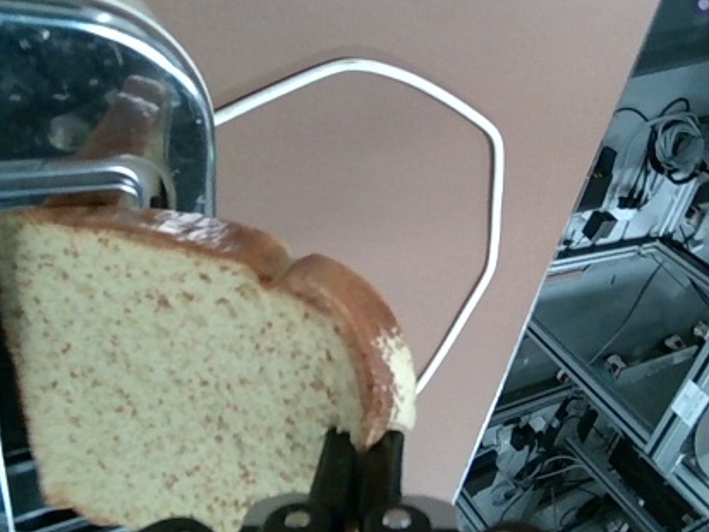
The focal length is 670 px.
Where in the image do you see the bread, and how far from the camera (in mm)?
(182, 371), 172 mm

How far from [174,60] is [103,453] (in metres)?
0.114

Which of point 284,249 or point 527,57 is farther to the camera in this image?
point 527,57

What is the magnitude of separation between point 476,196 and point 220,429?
0.407 meters

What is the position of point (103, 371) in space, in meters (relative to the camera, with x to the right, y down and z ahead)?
(-0.067, 0.028, 0.187)

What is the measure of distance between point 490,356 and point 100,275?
56.6 cm

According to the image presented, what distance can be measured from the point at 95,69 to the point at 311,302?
88 millimetres

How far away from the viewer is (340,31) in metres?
0.402

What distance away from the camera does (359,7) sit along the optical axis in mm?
399

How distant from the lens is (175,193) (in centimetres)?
20.6

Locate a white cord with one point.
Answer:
(498,187)

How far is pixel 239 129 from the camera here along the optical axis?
0.411 metres

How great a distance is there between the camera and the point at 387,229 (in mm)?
519

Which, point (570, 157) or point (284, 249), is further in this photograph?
point (570, 157)

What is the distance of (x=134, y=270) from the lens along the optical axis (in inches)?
6.63

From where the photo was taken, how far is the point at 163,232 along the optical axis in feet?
0.534

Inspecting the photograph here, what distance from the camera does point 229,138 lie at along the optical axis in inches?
16.20

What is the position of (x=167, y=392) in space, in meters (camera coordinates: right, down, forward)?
(-0.048, 0.032, 0.178)

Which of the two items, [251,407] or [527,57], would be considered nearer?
[251,407]
